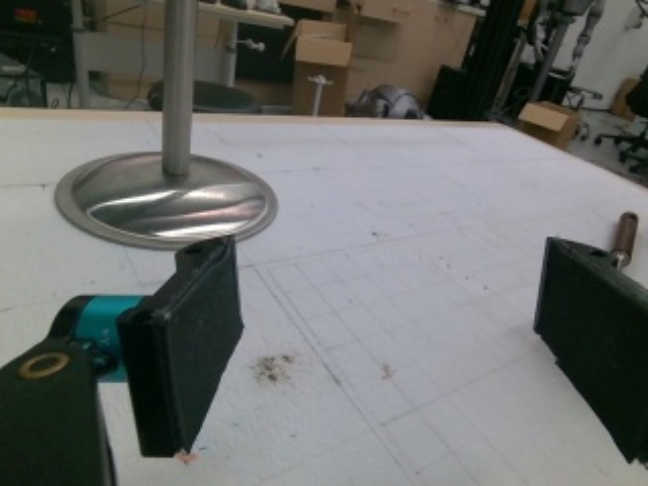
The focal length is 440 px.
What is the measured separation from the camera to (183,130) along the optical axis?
11.89 inches

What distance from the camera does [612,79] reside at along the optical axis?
13.298ft

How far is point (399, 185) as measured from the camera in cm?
43.0

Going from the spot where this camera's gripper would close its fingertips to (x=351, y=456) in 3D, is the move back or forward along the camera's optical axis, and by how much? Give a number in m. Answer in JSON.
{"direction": "forward", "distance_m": 0.062}

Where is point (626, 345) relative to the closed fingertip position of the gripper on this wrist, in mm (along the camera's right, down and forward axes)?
(36, 10, -41)

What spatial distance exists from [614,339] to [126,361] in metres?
0.08

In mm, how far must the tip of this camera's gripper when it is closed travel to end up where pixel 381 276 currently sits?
178

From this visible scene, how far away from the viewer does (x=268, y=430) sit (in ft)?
0.59

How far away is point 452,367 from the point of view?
0.23 meters

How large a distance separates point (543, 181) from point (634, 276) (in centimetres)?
20.6

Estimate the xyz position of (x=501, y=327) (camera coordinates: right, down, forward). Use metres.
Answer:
(0.109, 0.052, 0.265)

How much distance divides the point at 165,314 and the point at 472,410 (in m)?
0.18

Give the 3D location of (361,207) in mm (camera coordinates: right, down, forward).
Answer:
(32, -30, 370)

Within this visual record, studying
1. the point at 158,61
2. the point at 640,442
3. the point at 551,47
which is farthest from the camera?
the point at 551,47

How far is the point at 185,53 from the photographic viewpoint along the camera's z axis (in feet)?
0.91

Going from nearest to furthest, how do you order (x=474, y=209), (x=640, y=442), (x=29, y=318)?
1. (x=640, y=442)
2. (x=29, y=318)
3. (x=474, y=209)

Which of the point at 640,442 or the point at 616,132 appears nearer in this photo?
the point at 640,442

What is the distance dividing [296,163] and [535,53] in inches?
145.95

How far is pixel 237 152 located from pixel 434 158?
23.6 cm

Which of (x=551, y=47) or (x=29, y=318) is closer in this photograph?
(x=29, y=318)

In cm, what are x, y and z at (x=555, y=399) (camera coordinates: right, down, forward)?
(12.0, 8.1, 22.1)

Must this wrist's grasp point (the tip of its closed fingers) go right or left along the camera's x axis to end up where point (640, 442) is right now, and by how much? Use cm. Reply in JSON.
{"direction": "right", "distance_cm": 3.7}

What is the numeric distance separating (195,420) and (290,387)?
0.13 m

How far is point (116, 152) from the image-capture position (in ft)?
1.22

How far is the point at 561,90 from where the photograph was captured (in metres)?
3.52

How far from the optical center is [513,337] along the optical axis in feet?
0.85

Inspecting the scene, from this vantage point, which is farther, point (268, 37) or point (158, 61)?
point (268, 37)
